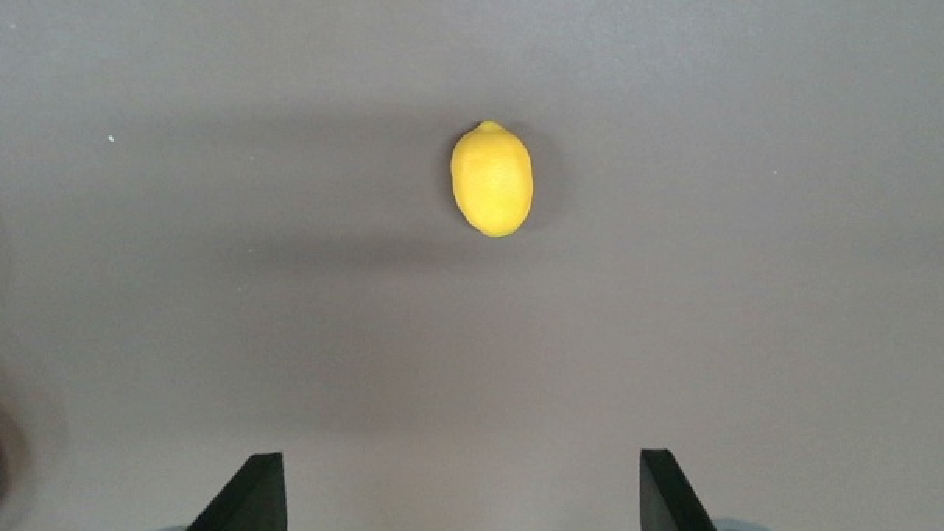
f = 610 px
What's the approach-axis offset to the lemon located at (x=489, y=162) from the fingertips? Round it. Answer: 12 inches ahead.
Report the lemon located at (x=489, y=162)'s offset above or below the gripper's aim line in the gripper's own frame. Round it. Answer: Estimate: 3 inches up.
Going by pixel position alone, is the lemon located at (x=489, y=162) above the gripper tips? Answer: Yes.
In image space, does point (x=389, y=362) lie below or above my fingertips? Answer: Point (x=389, y=362) appears above the fingertips in the photo.
